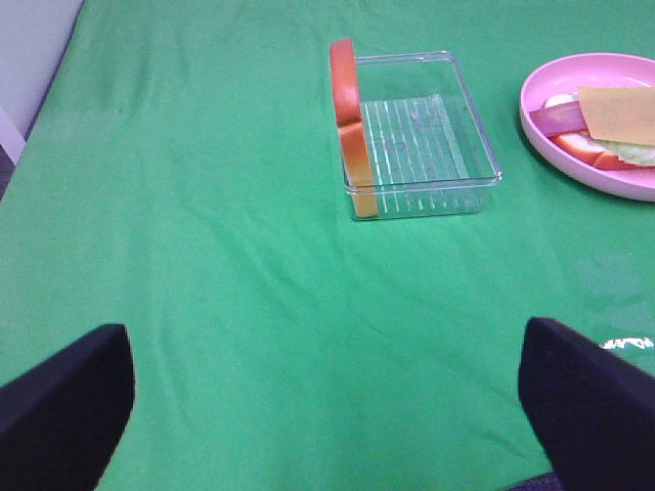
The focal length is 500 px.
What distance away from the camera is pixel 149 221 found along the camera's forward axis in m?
0.47

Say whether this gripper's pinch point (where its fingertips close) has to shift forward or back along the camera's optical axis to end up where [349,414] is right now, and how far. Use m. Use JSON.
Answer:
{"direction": "forward", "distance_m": 0.231}

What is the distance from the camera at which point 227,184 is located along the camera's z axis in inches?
19.45

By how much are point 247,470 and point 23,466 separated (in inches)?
11.06

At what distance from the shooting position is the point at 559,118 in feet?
1.64

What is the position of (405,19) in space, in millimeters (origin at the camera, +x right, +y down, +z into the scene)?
(107, -271, 677)

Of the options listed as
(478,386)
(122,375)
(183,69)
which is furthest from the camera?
(183,69)

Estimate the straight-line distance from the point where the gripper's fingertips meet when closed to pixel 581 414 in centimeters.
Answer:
5.4

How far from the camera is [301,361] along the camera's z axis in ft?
1.24

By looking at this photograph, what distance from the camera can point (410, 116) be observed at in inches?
21.71

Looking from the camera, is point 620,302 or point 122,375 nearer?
point 122,375

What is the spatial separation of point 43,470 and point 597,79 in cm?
62.6

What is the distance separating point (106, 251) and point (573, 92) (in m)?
0.50

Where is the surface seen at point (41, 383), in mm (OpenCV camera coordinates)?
(-49, 28, 89)

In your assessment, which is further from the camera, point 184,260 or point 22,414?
point 184,260

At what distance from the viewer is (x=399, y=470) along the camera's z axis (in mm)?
329

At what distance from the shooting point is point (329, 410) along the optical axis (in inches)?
13.94

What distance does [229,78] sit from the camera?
1.984 ft

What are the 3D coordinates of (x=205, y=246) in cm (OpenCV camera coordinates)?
(-10.6, 2.0, 44.7)

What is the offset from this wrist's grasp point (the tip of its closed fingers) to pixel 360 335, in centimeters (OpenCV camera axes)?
(2.7, 5.4, 26.8)

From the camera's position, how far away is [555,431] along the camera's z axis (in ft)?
0.35

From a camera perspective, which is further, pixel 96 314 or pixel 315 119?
pixel 315 119

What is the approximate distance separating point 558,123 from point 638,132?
69 millimetres

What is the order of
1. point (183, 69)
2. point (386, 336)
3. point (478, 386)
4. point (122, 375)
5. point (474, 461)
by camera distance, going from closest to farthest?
point (122, 375) → point (474, 461) → point (478, 386) → point (386, 336) → point (183, 69)

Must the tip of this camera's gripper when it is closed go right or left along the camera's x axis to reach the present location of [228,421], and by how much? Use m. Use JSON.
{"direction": "left", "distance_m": 0.067}

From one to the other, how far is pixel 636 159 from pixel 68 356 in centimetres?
50.4

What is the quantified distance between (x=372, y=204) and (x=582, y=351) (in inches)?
13.54
